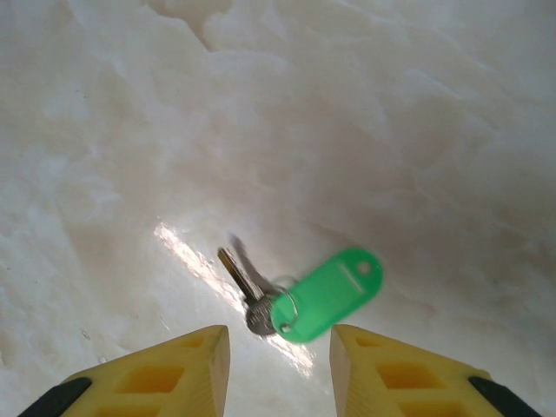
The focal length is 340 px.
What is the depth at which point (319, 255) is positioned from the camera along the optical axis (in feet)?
0.444

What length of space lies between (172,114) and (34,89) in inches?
2.68

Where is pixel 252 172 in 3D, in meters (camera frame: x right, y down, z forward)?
(-0.010, -0.016, 0.136)

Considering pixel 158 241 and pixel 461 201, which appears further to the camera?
pixel 158 241

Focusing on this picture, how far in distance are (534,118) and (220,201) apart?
0.384ft

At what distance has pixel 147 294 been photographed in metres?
0.153

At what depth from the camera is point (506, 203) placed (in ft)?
0.393

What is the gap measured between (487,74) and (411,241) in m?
0.063

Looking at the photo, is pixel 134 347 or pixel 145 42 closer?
pixel 145 42

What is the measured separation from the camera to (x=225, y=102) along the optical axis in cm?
13.5

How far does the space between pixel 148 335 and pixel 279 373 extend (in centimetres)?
6.2

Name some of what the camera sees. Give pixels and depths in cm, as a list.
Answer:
- table [373,105]: 12.4 cm
- key [331,294]: 13.2 cm

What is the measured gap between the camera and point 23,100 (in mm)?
152

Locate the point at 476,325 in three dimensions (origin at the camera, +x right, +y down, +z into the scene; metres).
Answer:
(0.074, 0.042, 0.127)

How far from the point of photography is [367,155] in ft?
0.416

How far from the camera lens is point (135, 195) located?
0.484 feet

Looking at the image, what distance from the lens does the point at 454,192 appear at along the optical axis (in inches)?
4.82

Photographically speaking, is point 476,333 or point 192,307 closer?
point 476,333
